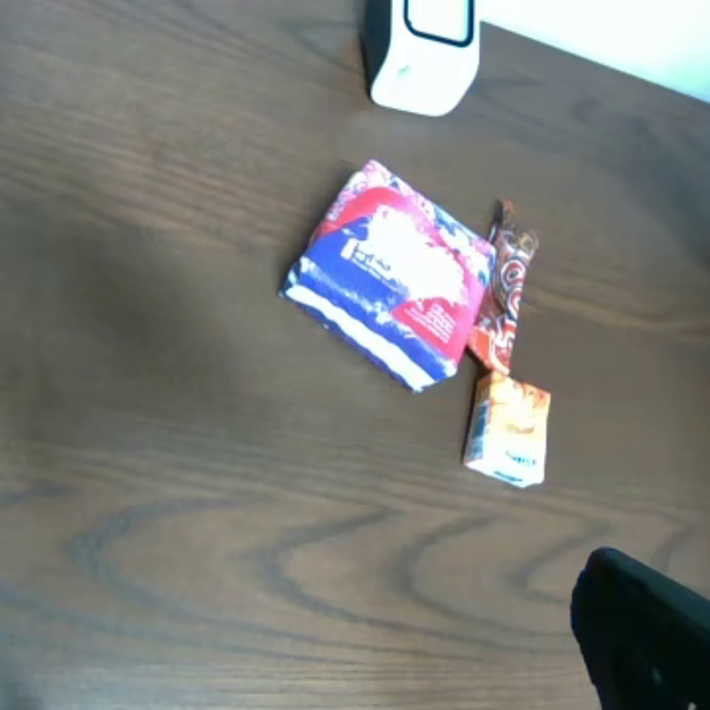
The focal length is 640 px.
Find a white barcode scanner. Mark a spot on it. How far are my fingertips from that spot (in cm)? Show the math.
Where the fingertips would meet: pixel (259, 582), depth ≈ 9.5 cm
White barcode scanner: pixel (423, 32), depth ≈ 52.4 cm
Ahead = object depth − fingertip depth = 52.4 − 9.5 = 42.9 cm
Right of the fingertips ≈ 13.0 cm
Down from the fingertips ≈ -30.0 cm
Straight-line distance = √(ahead² + right² + down²) = √(42.9² + 13.0² + (-30.0)²) = 53.9 cm
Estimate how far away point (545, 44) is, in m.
0.708
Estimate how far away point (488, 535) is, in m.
0.471
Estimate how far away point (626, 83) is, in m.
0.746
